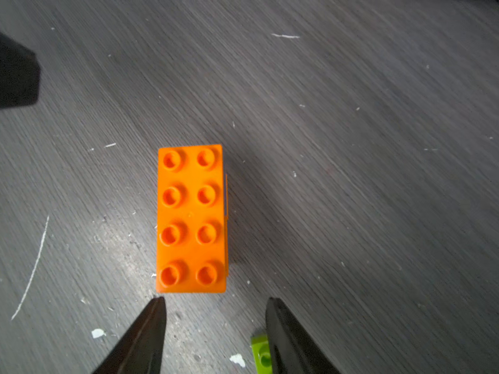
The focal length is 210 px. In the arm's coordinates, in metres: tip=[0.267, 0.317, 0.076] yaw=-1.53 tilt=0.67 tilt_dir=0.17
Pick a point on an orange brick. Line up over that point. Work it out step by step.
Orange brick: pixel (192, 250)
Spot straight below the gripper: (231, 280)
Gap right in the image ≈ -0.013 m
Gap up in the image ≈ 0.025 m
Image right, in the arm's axes = (cos(yaw), sin(yaw)) = (cos(-1.53), sin(-1.53)) = (0.041, -0.999)
Image up, in the arm's axes = (-sin(yaw), cos(yaw)) = (0.999, 0.041)
Move = gap right * image right + gap up * image up = -0.013 * (0.041, -0.999) + 0.025 * (0.999, 0.041) = (0.024, 0.014) m
Goal = tip + move = (0.267, 0.317) + (0.024, 0.014) = (0.291, 0.331) m
Length of the move = sqrt(0.024^2 + 0.014^2) = 0.028 m
Lined up already (within 0.02 m)? 0.028 >= 0.02, so no
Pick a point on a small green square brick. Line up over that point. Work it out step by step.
Small green square brick: pixel (260, 348)
Spot straight below the gripper: (231, 280)
Gap right in the image ≈ 0.020 m
Gap up in the image ≈ -0.036 m
Image right, in the arm's axes = (cos(yaw), sin(yaw)) = (cos(-1.53), sin(-1.53)) = (0.041, -0.999)
Image up, in the arm's axes = (-sin(yaw), cos(yaw)) = (0.999, 0.041)
Move = gap right * image right + gap up * image up = 0.020 * (0.041, -0.999) + (-0.036) * (0.999, 0.041) = (-0.035, -0.021) m
Goal = tip + move = (0.267, 0.317) + (-0.035, -0.021) = (0.232, 0.296) m
Length of the move = sqrt((-0.035)^2 + (-0.021)^2) = 0.041 m
Lined up already (within 0.02 m)? 0.041 >= 0.02, so no
